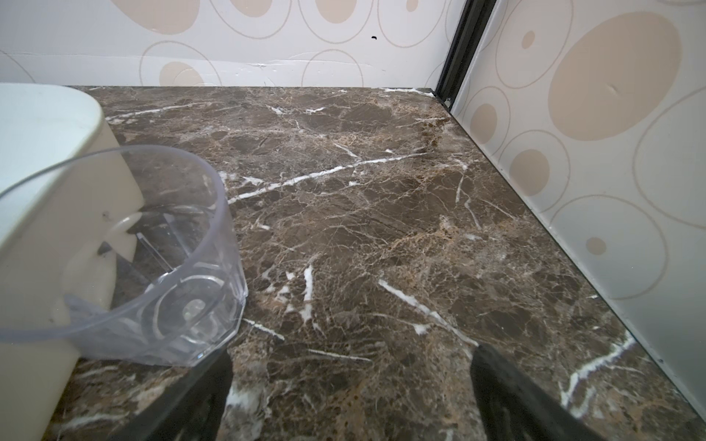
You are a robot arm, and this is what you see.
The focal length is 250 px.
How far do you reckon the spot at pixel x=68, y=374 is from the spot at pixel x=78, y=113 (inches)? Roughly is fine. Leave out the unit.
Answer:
5
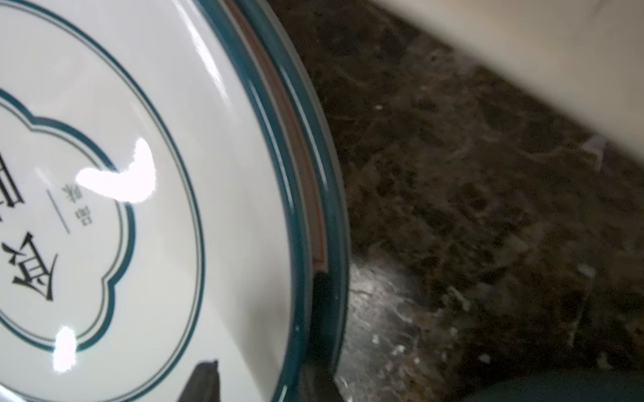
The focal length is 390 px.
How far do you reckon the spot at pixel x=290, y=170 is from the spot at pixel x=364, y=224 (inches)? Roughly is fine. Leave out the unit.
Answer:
2
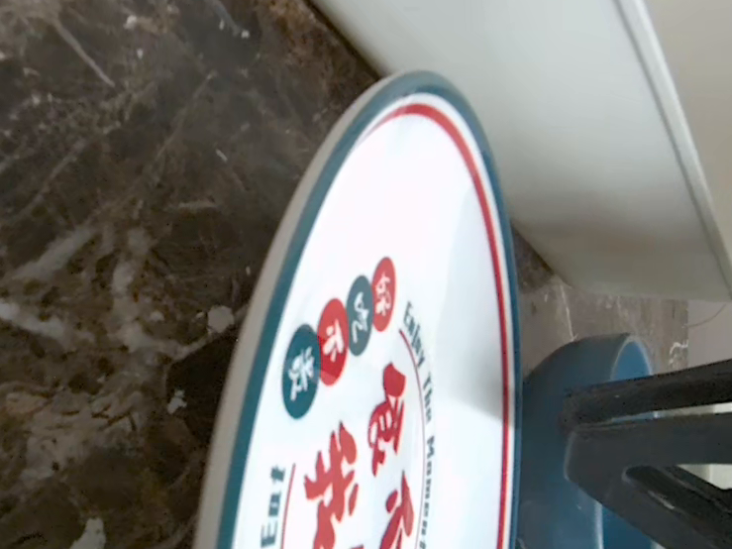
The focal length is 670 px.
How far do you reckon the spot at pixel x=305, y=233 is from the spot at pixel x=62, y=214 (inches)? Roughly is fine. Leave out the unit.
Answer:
2
